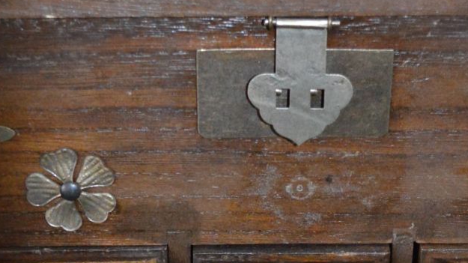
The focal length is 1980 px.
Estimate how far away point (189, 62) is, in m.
0.88
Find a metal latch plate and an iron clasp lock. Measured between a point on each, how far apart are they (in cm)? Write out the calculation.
Metal latch plate: pixel (249, 64), depth ≈ 87.8 cm
Iron clasp lock: pixel (299, 83), depth ≈ 88.0 cm
Gap across the image ≈ 2.4 cm
Depth gap = 88.0 - 87.8 = 0.2 cm
Total distance = √(gap across the image² + depth gap²) = √(2.4² + 0.2²) = 2.4 cm
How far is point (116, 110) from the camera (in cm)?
89.4
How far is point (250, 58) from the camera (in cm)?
87.6
